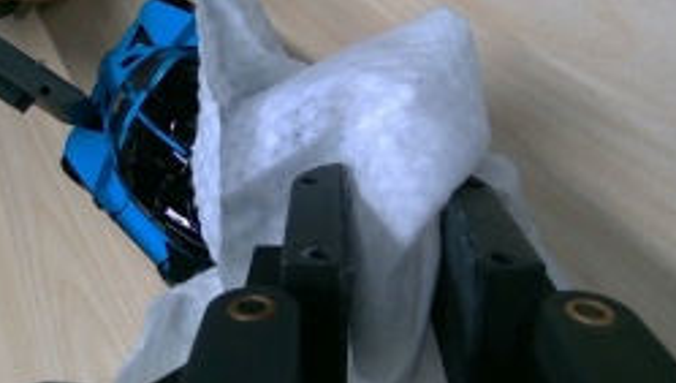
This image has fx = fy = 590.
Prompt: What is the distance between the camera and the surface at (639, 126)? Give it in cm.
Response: 12.0 centimetres

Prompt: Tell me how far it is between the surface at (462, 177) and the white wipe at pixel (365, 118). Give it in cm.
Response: 1.9 centimetres

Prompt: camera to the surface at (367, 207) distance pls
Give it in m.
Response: 0.091 metres

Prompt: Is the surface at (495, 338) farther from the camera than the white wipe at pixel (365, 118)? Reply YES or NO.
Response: NO

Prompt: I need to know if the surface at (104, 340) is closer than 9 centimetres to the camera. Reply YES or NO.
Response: NO

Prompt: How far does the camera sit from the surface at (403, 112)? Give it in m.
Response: 0.095 metres

